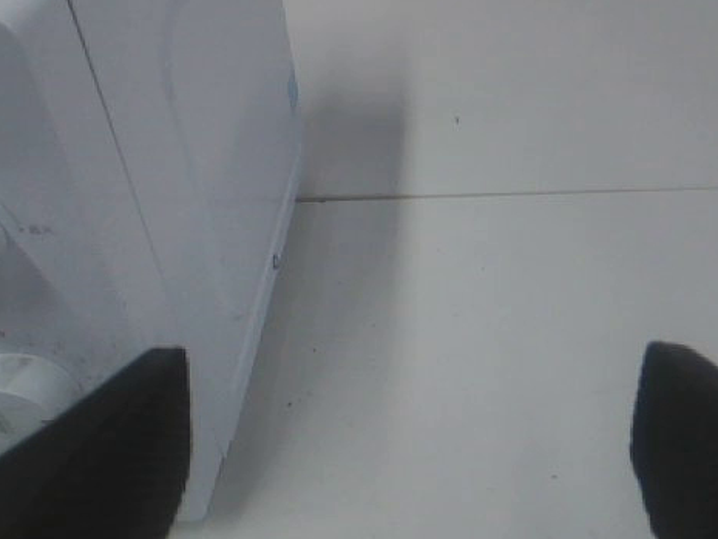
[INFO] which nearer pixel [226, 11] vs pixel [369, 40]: pixel [226, 11]
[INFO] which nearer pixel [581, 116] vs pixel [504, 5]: pixel [581, 116]
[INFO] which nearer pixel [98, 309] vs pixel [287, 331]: pixel [98, 309]
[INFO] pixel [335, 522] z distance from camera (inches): 14.5
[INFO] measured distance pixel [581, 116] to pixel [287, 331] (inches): 12.2
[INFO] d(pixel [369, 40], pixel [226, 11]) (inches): 15.1
